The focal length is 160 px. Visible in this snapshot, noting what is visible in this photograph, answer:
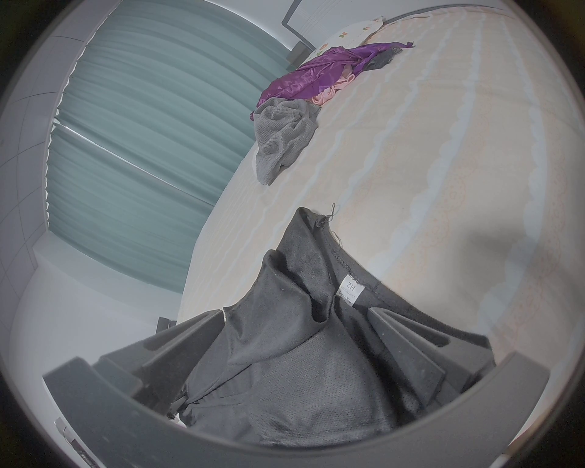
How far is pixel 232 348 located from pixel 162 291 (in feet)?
8.62

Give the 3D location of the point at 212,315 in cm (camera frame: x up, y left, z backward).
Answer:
(-4.6, 4.5, -7.7)

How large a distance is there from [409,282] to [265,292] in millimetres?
140

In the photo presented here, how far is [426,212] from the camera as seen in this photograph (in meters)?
0.09

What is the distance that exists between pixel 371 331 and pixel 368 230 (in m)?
0.08

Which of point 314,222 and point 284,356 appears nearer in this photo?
point 284,356

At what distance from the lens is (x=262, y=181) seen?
349mm

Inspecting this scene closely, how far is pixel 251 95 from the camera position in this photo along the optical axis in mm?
1088

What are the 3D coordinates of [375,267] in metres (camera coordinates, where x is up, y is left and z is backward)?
(-0.026, -0.063, -0.110)

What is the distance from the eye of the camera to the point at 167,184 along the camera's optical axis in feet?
4.14

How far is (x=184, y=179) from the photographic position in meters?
1.31

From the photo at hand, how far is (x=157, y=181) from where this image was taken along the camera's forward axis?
120.4 cm

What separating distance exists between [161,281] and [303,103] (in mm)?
2680

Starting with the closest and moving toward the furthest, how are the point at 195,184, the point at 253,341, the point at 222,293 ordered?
the point at 253,341, the point at 222,293, the point at 195,184

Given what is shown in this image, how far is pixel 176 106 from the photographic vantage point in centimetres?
92.2

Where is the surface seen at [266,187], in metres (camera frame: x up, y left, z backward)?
(0.109, 0.059, -0.359)

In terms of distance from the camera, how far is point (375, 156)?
5.80 inches

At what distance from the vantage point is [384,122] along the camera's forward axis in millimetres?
152

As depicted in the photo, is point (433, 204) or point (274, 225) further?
point (274, 225)

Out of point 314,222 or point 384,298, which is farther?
point 314,222

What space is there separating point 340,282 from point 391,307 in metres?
0.05

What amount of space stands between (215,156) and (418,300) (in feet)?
5.39

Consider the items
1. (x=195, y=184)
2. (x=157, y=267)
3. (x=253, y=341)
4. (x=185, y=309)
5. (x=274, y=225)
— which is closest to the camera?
(x=253, y=341)
